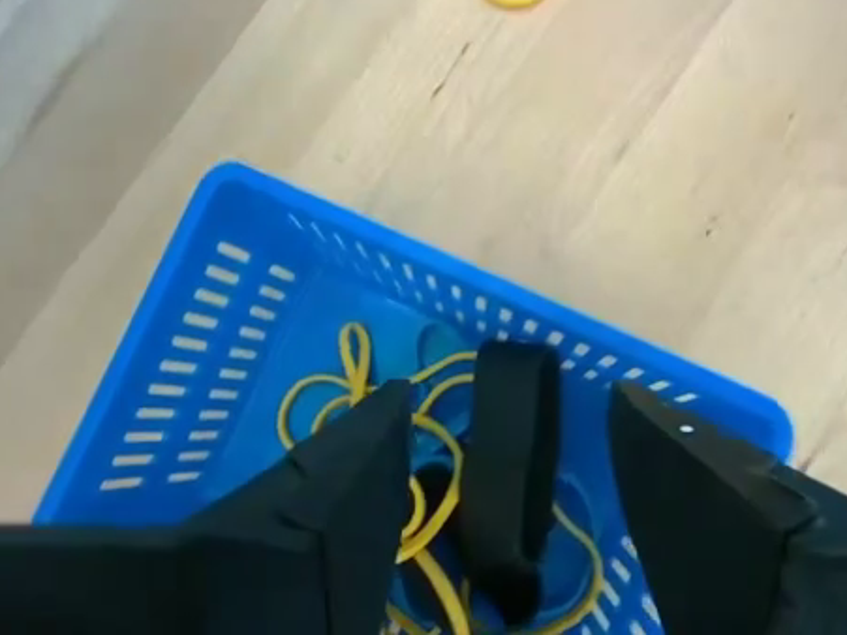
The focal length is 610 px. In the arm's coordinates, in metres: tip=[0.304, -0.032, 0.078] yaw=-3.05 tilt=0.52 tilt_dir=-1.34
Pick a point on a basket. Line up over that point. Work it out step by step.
Basket: pixel (205, 356)
Going straight down, the gripper lands at: (507, 407)
Error right in the image ≈ -0.087 m
Error up in the image ≈ 0.015 m
Image right, in the arm's axes = (cos(yaw), sin(yaw)) = (cos(-3.05), sin(-3.05)) = (-0.996, -0.091)
Image up, in the arm's axes = (-sin(yaw), cos(yaw)) = (0.091, -0.996)
Move = error right × image right + error up × image up = -0.087 × (-0.996, -0.091) + 0.015 × (0.091, -0.996) = (0.088, -0.007) m
Target = tip + move = (0.304, -0.032) + (0.088, -0.007) = (0.392, -0.039) m
Distance to move = √(0.088² + (-0.007)²) = 0.088 m
Already lined up (within 0.02 m)? 0.088 ≥ 0.02, so no
